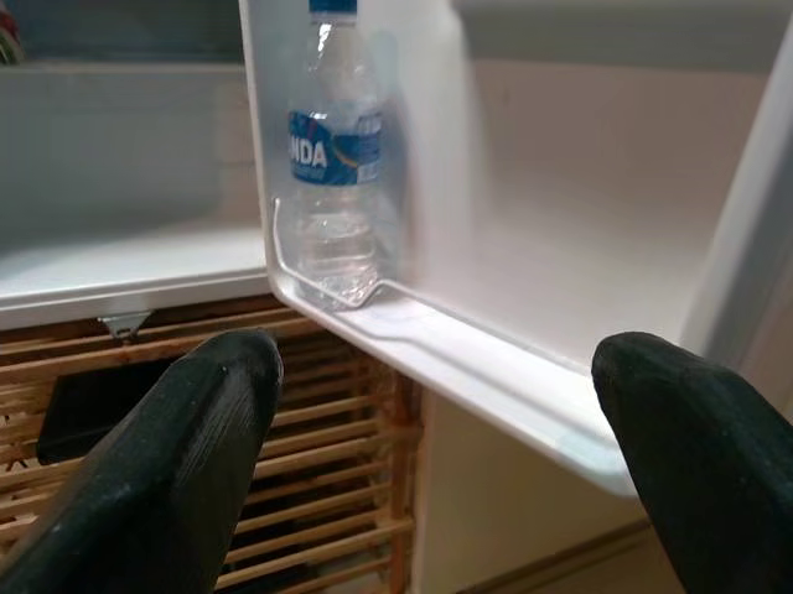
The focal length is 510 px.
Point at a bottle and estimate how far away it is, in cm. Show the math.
Location: (335, 105)
Endpoints: (290, 154), (379, 154)
Size in pixels = 379 − 290 = 89 px
True size ≈ 5.7 cm
Depth = focal length × true size / size in pixels = 510 × 5.7 / 89 = 32.7 cm
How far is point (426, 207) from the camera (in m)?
0.361
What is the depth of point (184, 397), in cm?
6.8
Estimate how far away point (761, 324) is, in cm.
22.8
